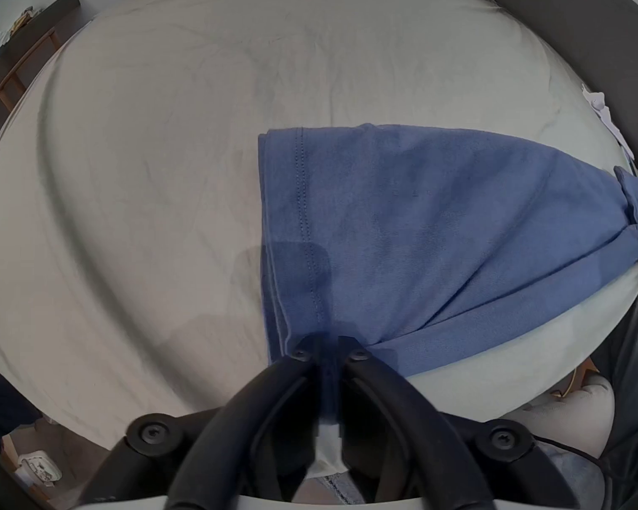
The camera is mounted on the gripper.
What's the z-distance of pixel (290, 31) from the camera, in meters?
0.19 meters
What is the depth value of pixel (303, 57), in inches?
7 inches
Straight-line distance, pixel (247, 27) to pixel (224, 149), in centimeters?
21 centimeters
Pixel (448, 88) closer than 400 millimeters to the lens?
yes
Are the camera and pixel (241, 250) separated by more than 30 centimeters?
no
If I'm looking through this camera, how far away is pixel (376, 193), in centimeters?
12 centimeters
